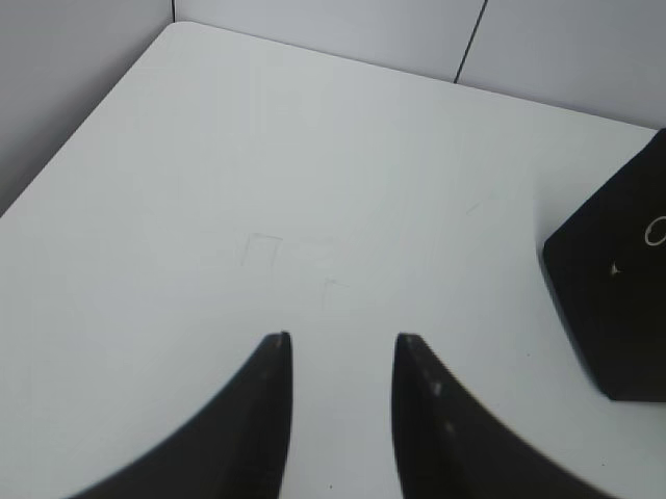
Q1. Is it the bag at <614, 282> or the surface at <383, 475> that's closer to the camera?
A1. the surface at <383, 475>

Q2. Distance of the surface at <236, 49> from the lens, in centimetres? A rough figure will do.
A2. 66 centimetres

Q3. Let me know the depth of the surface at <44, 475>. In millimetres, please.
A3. 295 millimetres

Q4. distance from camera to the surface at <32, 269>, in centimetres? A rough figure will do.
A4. 39 centimetres

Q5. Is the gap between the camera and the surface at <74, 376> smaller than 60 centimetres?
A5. yes

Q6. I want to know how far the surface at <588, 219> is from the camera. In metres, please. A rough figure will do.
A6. 0.42 metres

